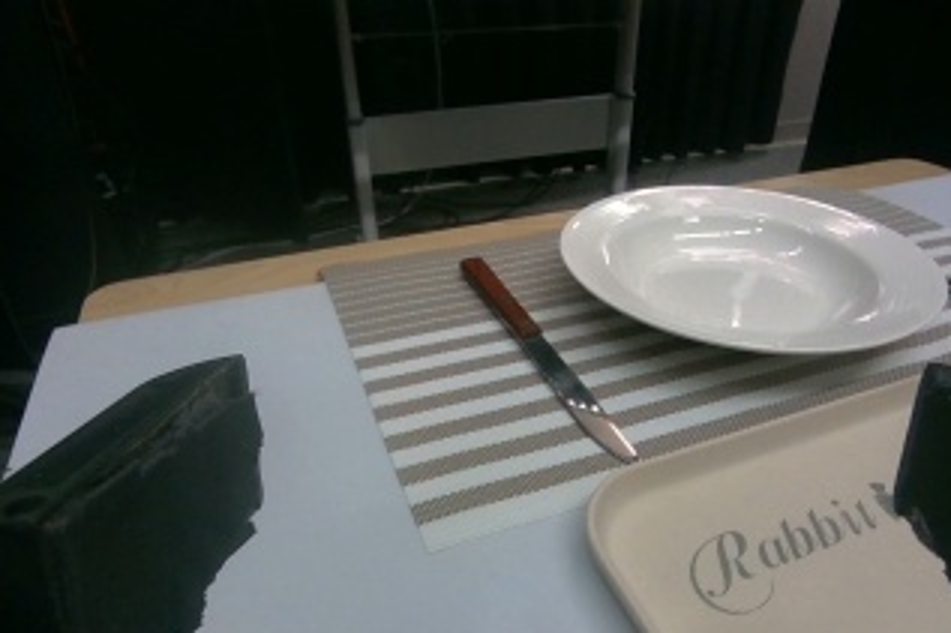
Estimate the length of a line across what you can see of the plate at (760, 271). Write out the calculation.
Actual size ≈ 20.4 cm
Edges: (563, 249), (942, 291)
Apparent size = sqrt((942 - 563)^2 + (291 - 249)^2) = 381 px
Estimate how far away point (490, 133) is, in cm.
178.6
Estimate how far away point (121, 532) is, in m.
0.065
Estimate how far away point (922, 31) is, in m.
1.201
